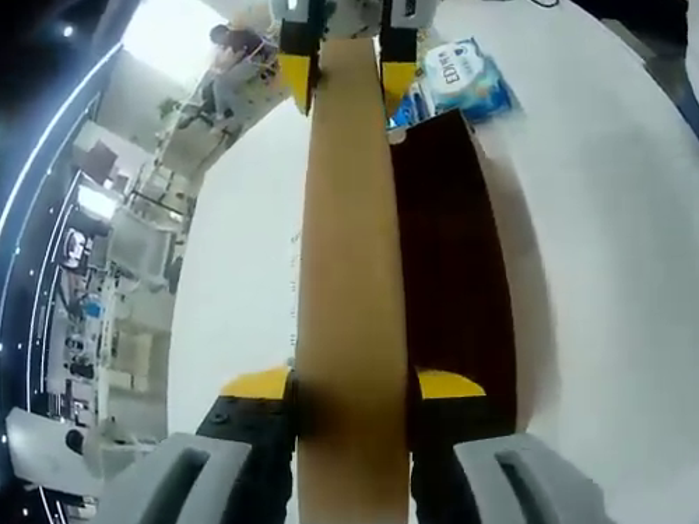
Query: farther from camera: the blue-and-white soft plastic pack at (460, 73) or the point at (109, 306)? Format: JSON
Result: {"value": "point at (109, 306)"}
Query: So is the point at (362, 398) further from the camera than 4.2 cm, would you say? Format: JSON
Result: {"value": true}
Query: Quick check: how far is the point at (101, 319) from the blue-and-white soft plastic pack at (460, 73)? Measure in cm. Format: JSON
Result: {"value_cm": 496.1}
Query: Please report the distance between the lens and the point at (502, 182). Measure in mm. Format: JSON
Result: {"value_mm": 287}
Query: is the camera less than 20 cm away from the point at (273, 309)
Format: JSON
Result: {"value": false}
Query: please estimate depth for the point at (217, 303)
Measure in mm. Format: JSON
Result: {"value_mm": 608}
